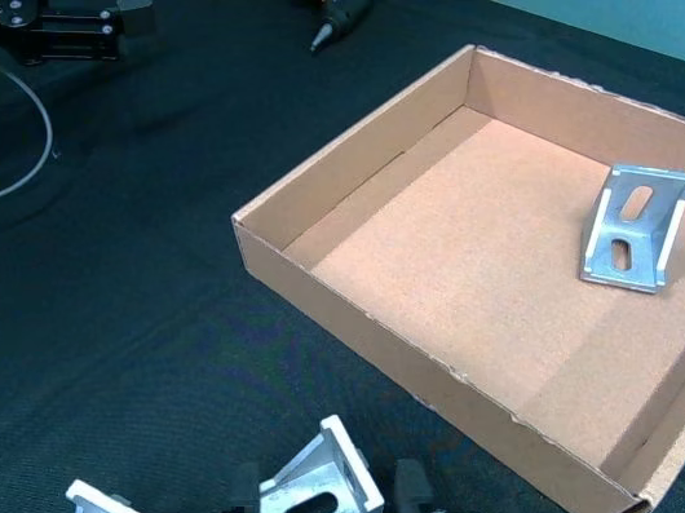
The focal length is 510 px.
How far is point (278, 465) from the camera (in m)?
0.214
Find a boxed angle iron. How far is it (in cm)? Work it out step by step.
Location: (633, 233)
Edges: (619, 286), (653, 168)
Span in pixels = sqrt((653 - 619)^2 + (286 - 168)^2) = 123 px
Real span ≈ 5.6 cm
Distance from the camera = focal length * real span / span in pixels = 510 * 5.6 / 123 = 23.2 cm
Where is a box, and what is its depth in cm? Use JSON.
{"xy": [420, 375], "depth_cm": 20.8}
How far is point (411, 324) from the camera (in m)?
0.246
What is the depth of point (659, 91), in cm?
33.7
